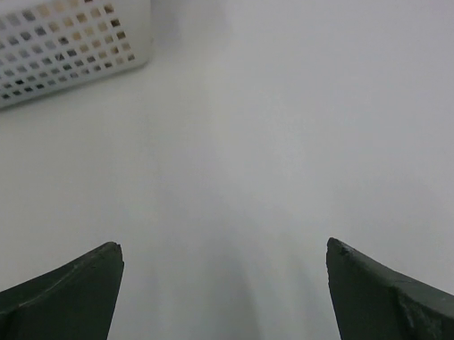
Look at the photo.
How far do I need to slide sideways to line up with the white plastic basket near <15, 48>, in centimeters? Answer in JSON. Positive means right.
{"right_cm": -15.6}
